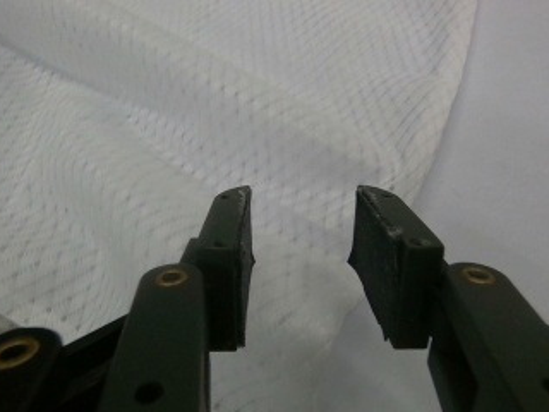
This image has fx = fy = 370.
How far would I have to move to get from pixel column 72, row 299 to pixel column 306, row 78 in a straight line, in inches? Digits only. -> 5.7
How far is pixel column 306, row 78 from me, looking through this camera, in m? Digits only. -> 0.192
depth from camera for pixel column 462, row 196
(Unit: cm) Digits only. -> 14.8
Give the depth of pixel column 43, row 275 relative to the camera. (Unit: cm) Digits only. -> 14.5
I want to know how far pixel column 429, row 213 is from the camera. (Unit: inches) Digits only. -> 5.8
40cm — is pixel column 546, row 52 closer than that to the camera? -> yes
